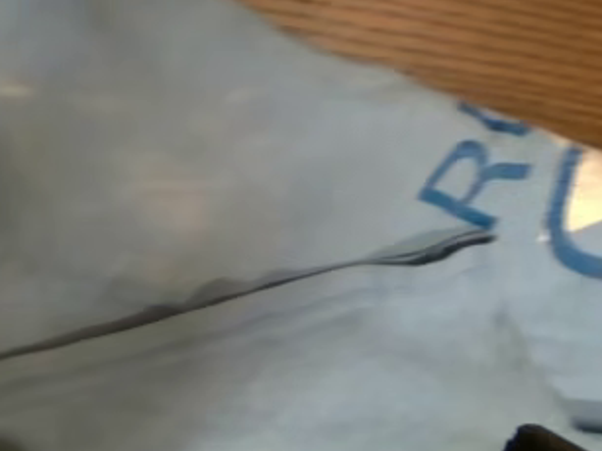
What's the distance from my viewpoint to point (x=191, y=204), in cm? 21.6
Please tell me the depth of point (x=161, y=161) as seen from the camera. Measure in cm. 21.2
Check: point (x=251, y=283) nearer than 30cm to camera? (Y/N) Y
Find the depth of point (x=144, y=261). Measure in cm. 21.6
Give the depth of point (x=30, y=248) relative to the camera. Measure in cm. 20.6
